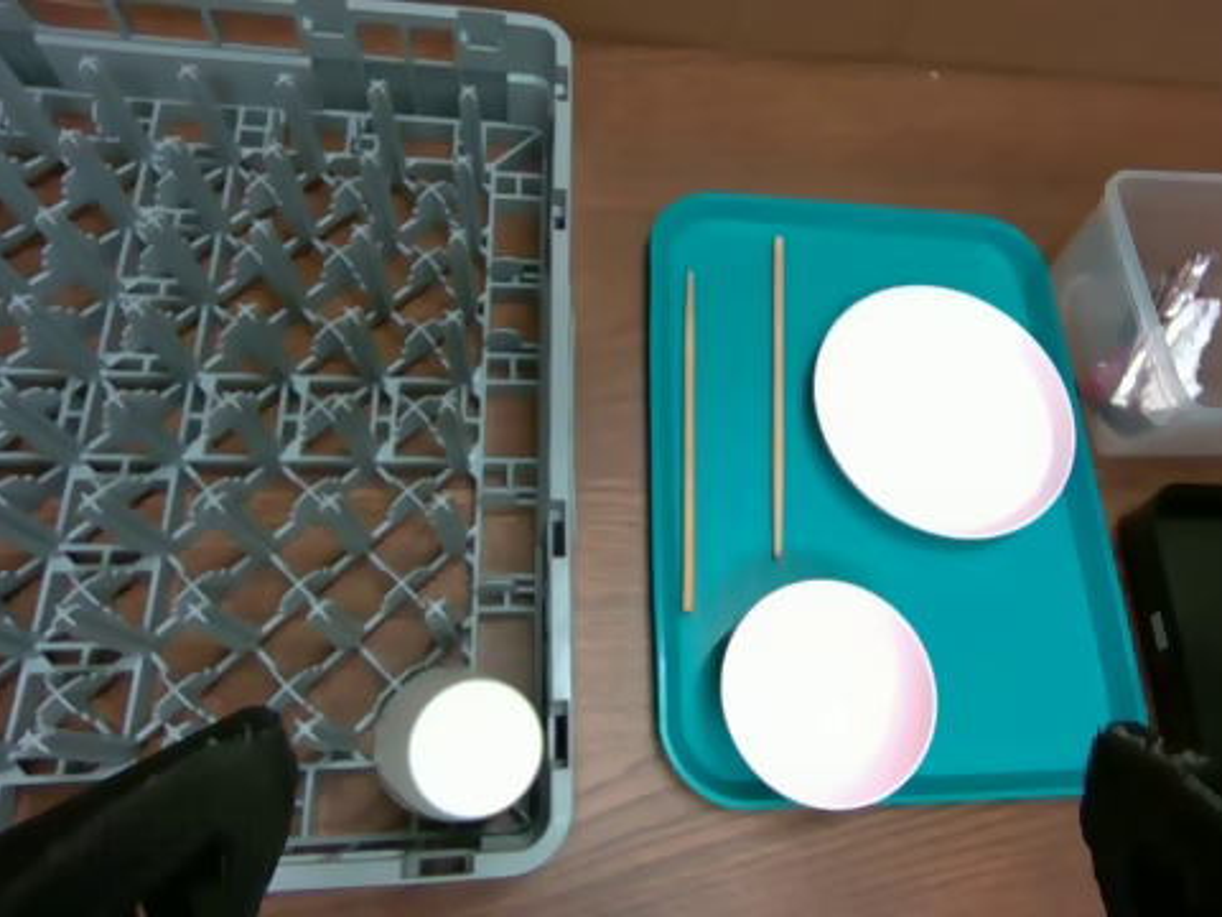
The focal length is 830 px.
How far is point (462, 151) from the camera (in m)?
0.563
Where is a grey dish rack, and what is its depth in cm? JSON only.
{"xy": [131, 383], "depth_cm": 47.2}
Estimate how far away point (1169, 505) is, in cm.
55.9
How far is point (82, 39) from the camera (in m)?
0.497
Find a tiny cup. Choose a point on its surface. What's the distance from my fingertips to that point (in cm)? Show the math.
Where the fingertips would meet: at (684, 753), depth ≈ 9.5 cm
Tiny cup: at (474, 747), depth ≈ 34.7 cm
Forward = object depth - fingertip depth = 34.7 - 9.5 = 25.2 cm
Right of the fingertips ≈ -9.1 cm
Down from the fingertips ≈ 8.7 cm
Distance = √(forward² + right² + down²) = √(25.2² + (-9.1)² + 8.7²) = 28.2 cm
